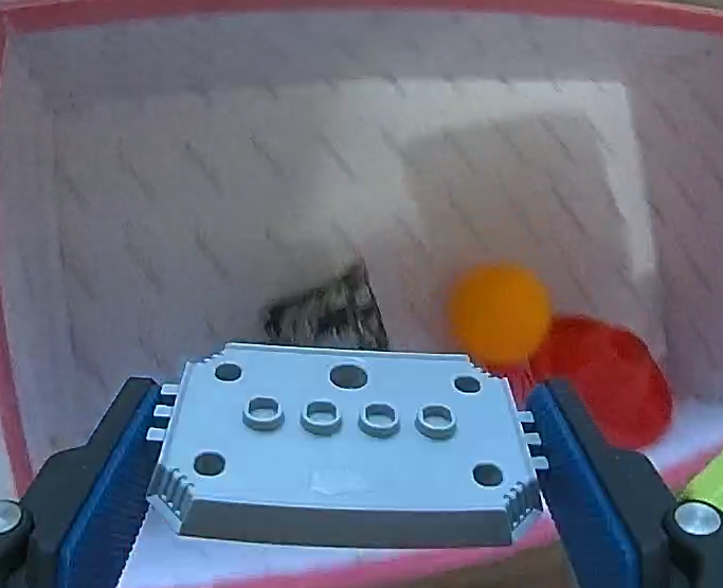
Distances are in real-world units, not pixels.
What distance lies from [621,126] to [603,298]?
85mm

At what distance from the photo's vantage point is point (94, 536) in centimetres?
8.1

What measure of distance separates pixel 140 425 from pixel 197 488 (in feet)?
0.055

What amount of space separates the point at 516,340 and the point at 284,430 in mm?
152

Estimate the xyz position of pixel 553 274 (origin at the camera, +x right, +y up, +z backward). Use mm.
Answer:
(85, 7, -279)

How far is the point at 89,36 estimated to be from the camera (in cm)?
16.3

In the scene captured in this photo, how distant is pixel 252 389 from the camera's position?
114 mm

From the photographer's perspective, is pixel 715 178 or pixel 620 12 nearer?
pixel 620 12

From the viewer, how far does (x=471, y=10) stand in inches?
7.35

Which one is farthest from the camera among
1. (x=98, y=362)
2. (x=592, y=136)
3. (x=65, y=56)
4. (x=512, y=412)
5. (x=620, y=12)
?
(x=592, y=136)

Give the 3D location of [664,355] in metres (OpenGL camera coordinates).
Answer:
(0.150, -0.034, -0.298)

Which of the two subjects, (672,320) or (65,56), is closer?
(65,56)

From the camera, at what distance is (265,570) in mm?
172

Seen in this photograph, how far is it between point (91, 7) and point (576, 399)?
149 mm

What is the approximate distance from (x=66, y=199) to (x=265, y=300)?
85mm

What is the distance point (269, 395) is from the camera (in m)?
0.113

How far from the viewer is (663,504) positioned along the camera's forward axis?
83 mm

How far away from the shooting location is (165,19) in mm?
163

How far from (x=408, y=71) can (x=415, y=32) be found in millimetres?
46

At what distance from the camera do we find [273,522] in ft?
0.308

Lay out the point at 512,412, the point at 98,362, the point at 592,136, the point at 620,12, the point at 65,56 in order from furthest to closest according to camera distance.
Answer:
the point at 592,136 > the point at 98,362 > the point at 620,12 > the point at 65,56 > the point at 512,412

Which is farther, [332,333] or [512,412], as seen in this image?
[332,333]

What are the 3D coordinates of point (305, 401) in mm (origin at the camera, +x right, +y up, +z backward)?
(-10, -19, -112)
